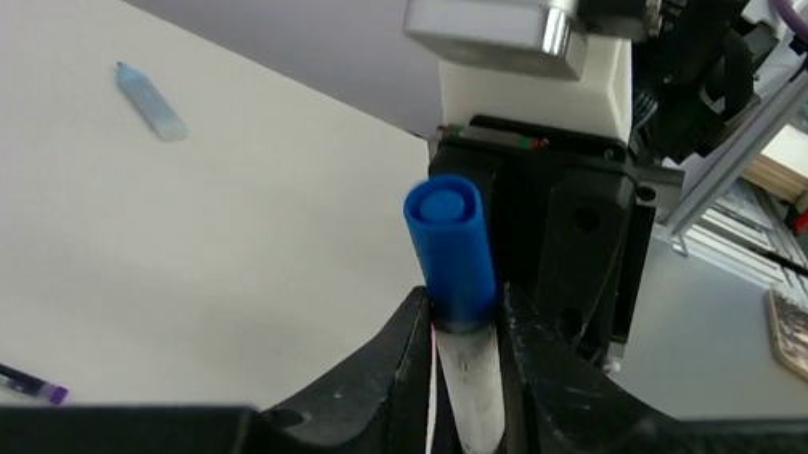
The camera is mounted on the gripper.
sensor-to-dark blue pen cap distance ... 4.7 inches
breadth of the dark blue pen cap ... 0.6 inches
